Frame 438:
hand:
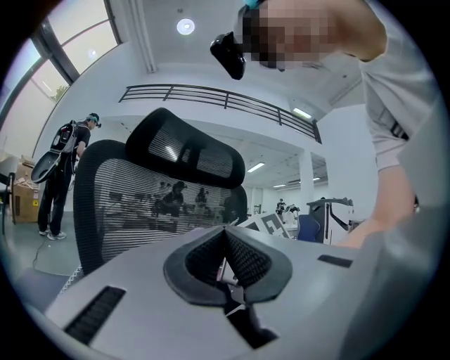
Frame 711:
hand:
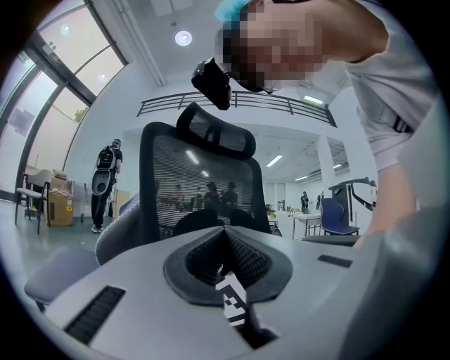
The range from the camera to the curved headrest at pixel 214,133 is 376 millimeters.
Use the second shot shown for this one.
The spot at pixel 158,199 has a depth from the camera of 216 millimeters.
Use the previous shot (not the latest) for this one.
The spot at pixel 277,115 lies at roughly 2259 millimeters from the camera.
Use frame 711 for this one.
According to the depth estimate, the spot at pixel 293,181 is 4560 millimeters from the camera.
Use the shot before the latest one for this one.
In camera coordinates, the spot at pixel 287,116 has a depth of 2312 millimeters.
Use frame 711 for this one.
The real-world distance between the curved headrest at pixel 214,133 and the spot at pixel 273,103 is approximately 2695 millimeters.
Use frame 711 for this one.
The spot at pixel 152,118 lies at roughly 2022 millimeters from the camera.
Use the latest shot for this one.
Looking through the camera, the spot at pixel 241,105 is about 2148 millimeters away.
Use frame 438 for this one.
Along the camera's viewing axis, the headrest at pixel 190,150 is 261 millimeters out.
